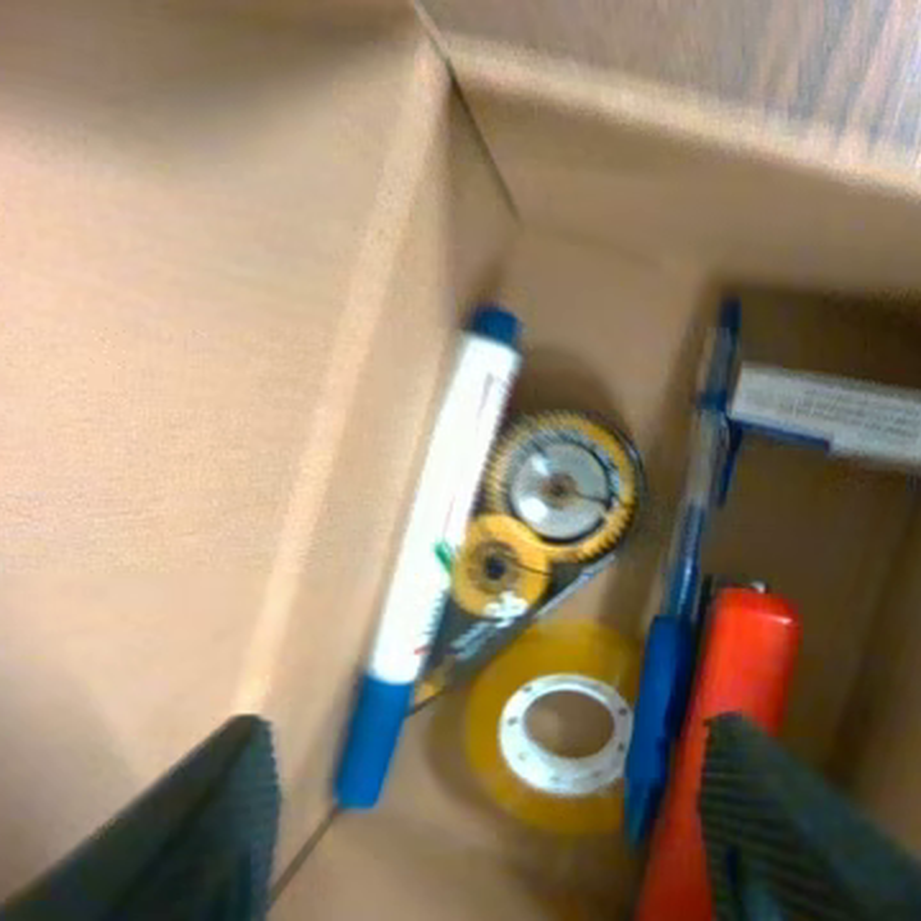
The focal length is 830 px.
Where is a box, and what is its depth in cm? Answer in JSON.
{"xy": [101, 234], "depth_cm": 17.0}
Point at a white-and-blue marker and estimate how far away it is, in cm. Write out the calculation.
Position in the image: (487, 359)
Opposite edges: (348, 806), (503, 310)
Size in pixels = sqrt((503 - 348)^2 + (806 - 310)^2) = 520 px
Real size ≈ 14.2 cm
Distance = focal length * real size / size in pixels = 830 * 14.2 / 520 = 22.7 cm
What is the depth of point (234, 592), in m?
0.16
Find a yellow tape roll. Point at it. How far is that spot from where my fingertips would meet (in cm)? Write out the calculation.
Where the fingertips would meet: at (488, 756), depth ≈ 9.5 cm
Yellow tape roll: at (556, 789), depth ≈ 22.9 cm
Forward = object depth - fingertip depth = 22.9 - 9.5 = 13.4 cm
Right of the fingertips ≈ 1.7 cm
Down from the fingertips ≈ 5.6 cm
Straight-line distance = sqrt(forward^2 + right^2 + down^2) = sqrt(13.4^2 + 1.7^2 + 5.6^2) = 14.6 cm
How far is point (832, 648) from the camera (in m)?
0.23
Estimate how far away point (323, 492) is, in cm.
15.1
